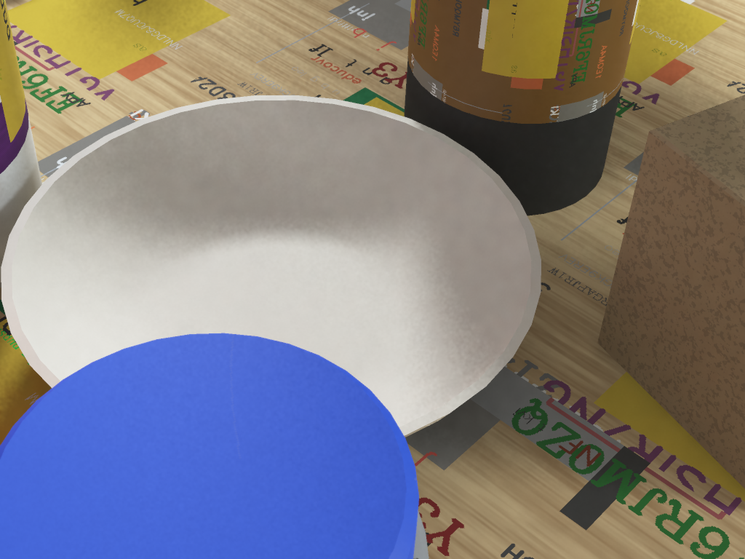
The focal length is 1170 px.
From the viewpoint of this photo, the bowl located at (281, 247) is 39 cm away.
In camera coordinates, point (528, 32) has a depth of 36 cm.
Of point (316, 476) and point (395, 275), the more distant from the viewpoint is point (395, 275).
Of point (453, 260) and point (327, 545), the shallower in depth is point (327, 545).
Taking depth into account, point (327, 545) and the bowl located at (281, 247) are 23 cm apart.
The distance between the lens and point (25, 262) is 35 cm.
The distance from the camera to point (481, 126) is 39 cm.
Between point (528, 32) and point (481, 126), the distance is 4 cm.
